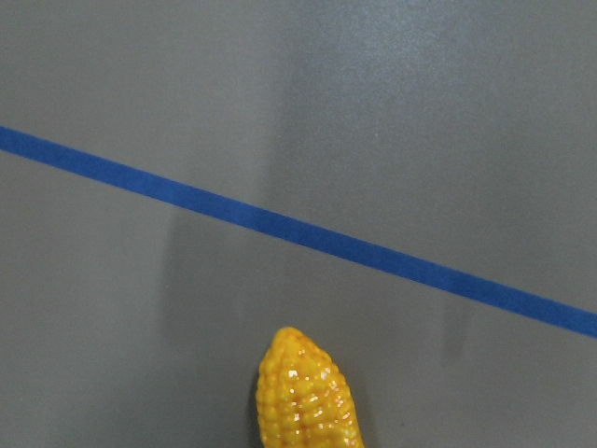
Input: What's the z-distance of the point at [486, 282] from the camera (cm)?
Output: Roughly 18.6 centimetres.
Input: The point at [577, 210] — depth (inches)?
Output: Roughly 7.3 inches from the viewpoint.
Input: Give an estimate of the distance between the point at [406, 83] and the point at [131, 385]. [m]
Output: Approximately 0.178 metres.
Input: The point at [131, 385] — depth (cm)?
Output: It's about 18.9 centimetres away.
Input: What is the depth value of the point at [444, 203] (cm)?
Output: 18.5 centimetres or so.
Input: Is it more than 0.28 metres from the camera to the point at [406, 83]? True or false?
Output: False.
